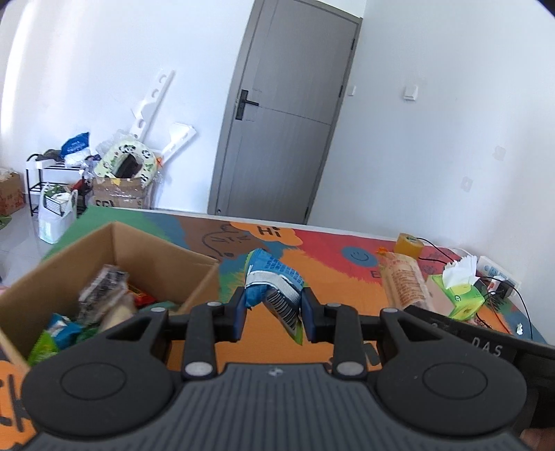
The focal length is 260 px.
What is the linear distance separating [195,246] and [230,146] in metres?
1.524

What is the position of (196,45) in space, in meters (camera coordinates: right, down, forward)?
(-0.547, -1.300, 1.403)

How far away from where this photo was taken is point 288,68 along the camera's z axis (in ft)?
5.345

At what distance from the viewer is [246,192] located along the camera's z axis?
2020 millimetres

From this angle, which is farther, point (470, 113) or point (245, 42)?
point (245, 42)

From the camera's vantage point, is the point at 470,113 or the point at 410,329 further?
the point at 470,113

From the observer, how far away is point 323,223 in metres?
1.967

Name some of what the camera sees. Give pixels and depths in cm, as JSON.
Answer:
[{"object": "power strip", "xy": [496, 273], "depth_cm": 59.2}, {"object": "grey door", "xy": [287, 117], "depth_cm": 181.4}, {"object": "open cardboard box", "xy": [156, 256], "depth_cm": 27.0}]

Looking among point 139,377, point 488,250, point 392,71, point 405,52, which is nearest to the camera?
point 139,377

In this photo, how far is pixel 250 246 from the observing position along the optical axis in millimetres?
503

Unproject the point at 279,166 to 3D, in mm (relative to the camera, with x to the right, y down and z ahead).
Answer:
(33, -515, 1984)

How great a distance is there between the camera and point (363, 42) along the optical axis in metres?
1.504

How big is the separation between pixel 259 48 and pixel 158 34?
0.751 metres

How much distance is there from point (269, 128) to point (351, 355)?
193.4 cm

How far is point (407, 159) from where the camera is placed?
114.5cm

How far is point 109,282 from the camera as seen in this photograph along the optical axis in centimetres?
20.4

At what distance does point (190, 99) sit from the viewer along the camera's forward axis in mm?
1580

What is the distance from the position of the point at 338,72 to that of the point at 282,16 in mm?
624
